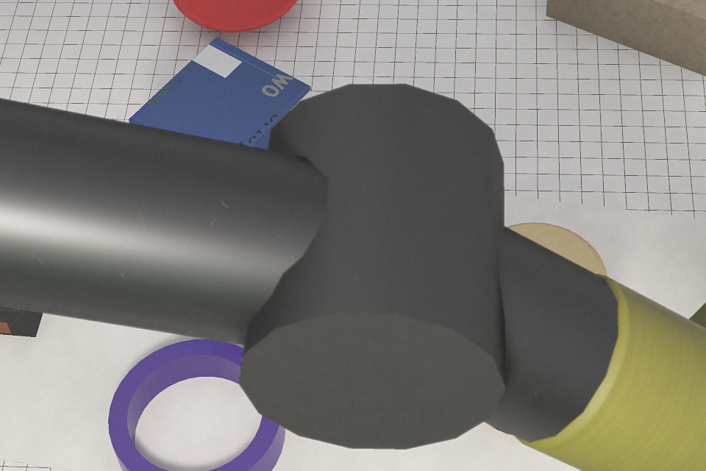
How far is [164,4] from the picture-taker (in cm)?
105.5

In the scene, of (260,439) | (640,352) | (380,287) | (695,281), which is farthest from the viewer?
(695,281)

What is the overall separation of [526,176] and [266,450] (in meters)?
0.26

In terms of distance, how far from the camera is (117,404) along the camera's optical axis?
0.83 m

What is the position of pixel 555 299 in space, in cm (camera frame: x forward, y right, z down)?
(43.6, 6.0, 1.9)

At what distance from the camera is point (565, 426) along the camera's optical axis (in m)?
0.45

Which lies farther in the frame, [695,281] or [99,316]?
[695,281]

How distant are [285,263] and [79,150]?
0.209ft

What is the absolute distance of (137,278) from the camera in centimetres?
39.8

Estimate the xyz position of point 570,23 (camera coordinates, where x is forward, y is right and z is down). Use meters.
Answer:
(1.017, 0.150, -0.147)

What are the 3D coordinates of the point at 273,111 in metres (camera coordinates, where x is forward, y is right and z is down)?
(0.804, -0.044, -0.068)

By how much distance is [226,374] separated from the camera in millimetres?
858

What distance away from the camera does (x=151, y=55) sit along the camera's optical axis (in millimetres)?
1025

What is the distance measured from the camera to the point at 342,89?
43.6 centimetres

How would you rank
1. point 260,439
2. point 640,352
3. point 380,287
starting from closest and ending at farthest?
1. point 380,287
2. point 640,352
3. point 260,439

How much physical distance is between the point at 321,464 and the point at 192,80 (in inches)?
8.91

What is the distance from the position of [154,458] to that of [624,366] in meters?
0.44

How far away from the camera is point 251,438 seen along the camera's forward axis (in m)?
0.84

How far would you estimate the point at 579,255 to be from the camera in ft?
2.51

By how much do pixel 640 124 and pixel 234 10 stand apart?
0.30 m

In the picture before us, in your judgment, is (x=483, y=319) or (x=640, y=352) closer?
(x=483, y=319)

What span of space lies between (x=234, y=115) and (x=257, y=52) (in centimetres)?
22.6

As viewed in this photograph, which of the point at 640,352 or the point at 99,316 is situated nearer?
the point at 99,316
